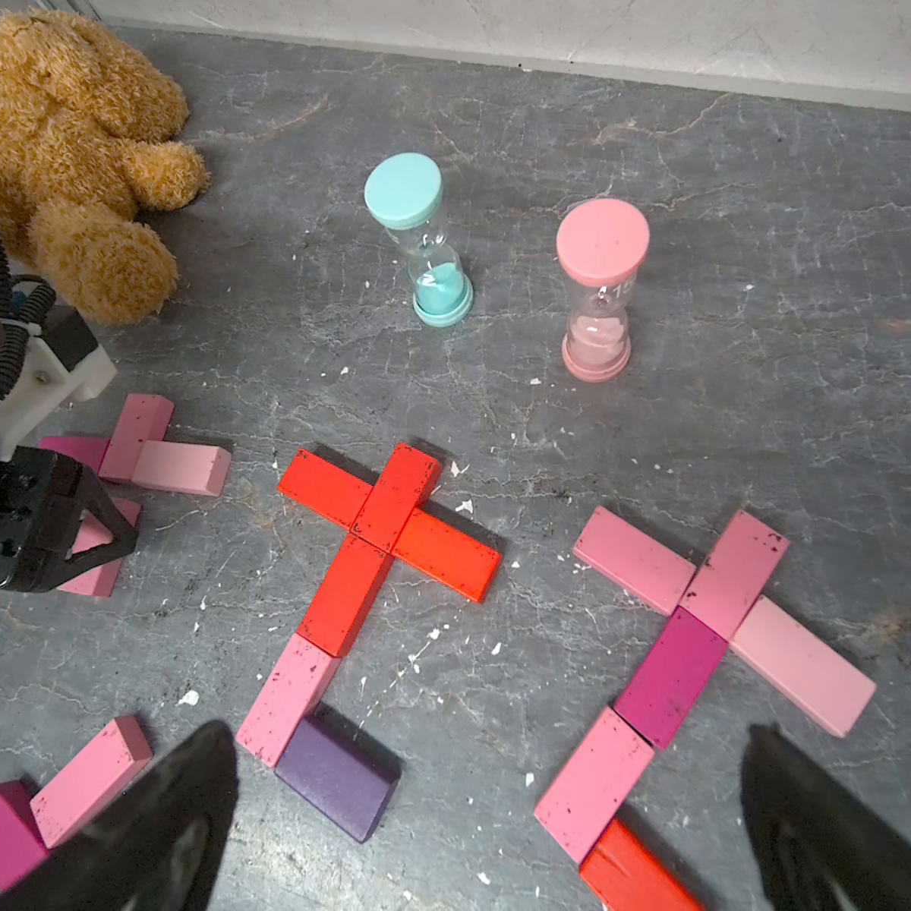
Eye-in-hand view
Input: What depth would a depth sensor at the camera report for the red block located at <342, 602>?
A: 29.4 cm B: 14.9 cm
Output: A
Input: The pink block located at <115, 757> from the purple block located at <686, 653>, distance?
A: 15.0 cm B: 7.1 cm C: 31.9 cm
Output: C
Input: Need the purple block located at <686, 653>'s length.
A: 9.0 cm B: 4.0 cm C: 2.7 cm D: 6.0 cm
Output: D
